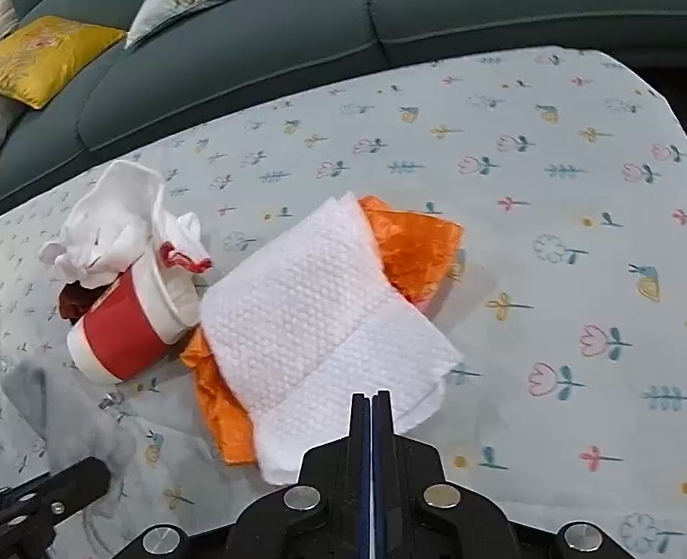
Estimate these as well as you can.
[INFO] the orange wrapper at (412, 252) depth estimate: 209 millimetres
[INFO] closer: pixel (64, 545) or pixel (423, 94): pixel (64, 545)
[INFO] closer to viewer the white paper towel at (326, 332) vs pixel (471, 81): the white paper towel at (326, 332)
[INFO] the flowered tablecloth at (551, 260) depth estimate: 202 millimetres
